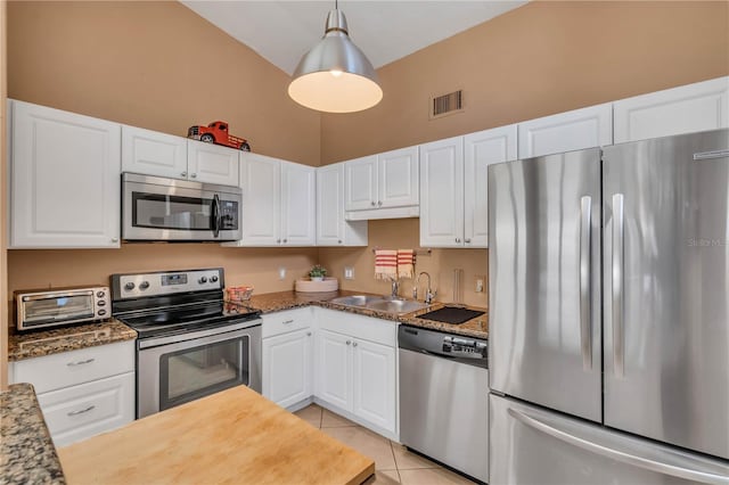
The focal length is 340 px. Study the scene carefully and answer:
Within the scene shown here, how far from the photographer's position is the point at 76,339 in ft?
5.81

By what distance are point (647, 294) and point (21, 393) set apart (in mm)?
1986

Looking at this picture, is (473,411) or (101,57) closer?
(473,411)

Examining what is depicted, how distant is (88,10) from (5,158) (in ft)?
4.85

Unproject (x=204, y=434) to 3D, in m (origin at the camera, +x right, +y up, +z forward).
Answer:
(-0.42, -0.50, 0.89)

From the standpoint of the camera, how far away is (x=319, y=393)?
287 cm

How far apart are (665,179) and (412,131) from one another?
2.10 metres

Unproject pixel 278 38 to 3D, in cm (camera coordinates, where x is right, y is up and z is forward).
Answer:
(-79, 188, 314)

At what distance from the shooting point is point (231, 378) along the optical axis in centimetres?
238

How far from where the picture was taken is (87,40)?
90.7 inches

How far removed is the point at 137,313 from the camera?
2430 mm

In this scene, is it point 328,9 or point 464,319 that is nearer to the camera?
point 464,319

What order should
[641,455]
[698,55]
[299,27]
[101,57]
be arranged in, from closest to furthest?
[641,455] < [698,55] < [101,57] < [299,27]

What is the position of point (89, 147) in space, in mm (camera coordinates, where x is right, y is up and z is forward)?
(-1633, 565, 2025)

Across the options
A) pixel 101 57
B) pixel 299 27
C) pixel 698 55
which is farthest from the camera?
pixel 299 27

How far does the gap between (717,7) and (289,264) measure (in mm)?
3551

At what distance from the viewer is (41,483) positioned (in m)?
0.46

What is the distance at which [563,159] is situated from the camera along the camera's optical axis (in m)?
1.57

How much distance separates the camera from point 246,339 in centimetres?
244

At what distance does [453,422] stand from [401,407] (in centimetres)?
39

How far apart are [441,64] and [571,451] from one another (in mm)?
2865

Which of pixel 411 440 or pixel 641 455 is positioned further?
pixel 411 440

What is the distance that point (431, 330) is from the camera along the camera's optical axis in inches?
83.7
